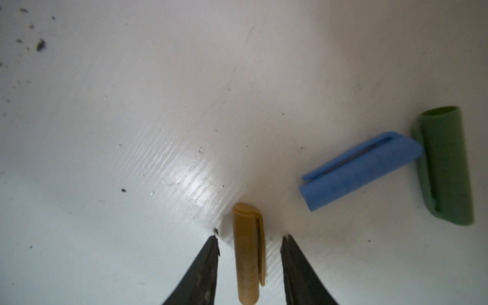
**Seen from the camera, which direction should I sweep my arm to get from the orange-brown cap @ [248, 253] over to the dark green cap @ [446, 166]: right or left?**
right

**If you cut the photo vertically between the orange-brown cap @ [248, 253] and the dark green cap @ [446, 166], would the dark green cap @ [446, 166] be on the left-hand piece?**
no

